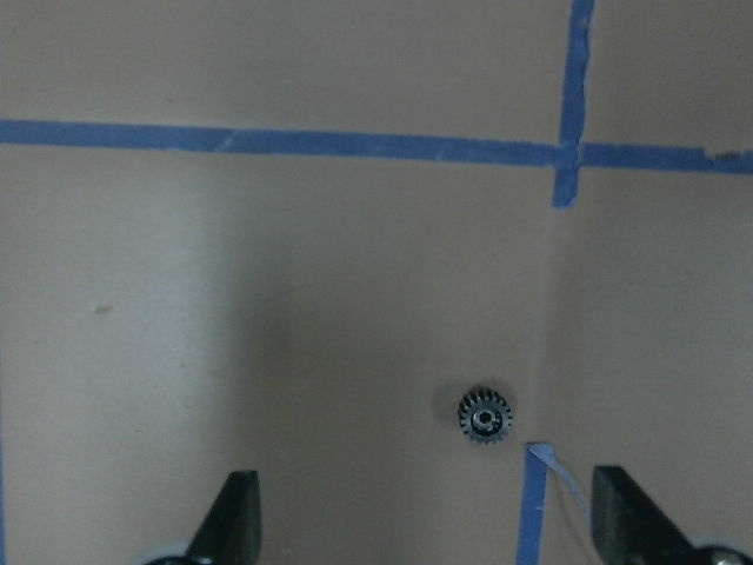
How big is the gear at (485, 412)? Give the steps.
True size ~ 2.3 cm
Edge pixels: (485, 389), (485, 443)
Size in the image = 443 - 389 = 54 px
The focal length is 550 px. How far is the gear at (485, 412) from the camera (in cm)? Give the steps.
Distance from the camera = focal length * true size / size in the image = 550 * 2.3 / 54 = 23.4 cm
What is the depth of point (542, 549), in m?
0.244
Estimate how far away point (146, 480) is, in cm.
24.4
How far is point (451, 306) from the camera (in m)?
0.231
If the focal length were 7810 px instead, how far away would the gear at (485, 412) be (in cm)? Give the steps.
Distance from the camera = focal length * true size / size in the image = 7810 * 2.3 / 54 = 332.6 cm
